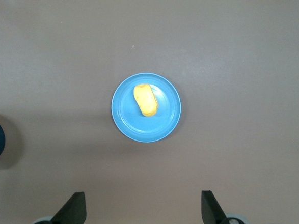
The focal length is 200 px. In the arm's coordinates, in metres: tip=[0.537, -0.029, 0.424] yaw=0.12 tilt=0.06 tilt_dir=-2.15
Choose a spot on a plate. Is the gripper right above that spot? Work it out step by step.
Plate: at (165, 122)
Going straight down, the gripper lands at: (156, 120)
Error right in the picture ~ 0.026 m
Error up in the picture ~ -0.006 m
Picture right, in the arm's axes = (cos(yaw), sin(yaw)) = (cos(0.12), sin(0.12)) = (0.993, 0.120)
Picture up, in the arm's axes = (-sin(yaw), cos(yaw)) = (-0.120, 0.993)
Move = error right * picture right + error up * picture up = 0.026 * (0.993, 0.120) + (-0.006) * (-0.120, 0.993) = (0.027, -0.003) m
Target = tip + move = (0.537, -0.029) + (0.027, -0.003) = (0.564, -0.032) m
Length of the move = sqrt(0.027**2 + (-0.003)**2) = 0.027 m
Lined up (within 0.02 m)? 0.027 >= 0.02, so no
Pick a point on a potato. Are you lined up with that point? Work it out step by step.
Potato: at (145, 99)
Going straight down, the gripper lands at: (156, 120)
Error right in the picture ~ -0.029 m
Error up in the picture ~ 0.063 m
Picture right, in the arm's axes = (cos(yaw), sin(yaw)) = (cos(0.12), sin(0.12)) = (0.993, 0.120)
Picture up, in the arm's axes = (-sin(yaw), cos(yaw)) = (-0.120, 0.993)
Move = error right * picture right + error up * picture up = -0.029 * (0.993, 0.120) + 0.063 * (-0.120, 0.993) = (-0.036, 0.059) m
Target = tip + move = (0.537, -0.029) + (-0.036, 0.059) = (0.501, 0.030) m
Length of the move = sqrt((-0.036)**2 + 0.059**2) = 0.069 m
Lined up (within 0.02 m)? 0.069 >= 0.02, so no
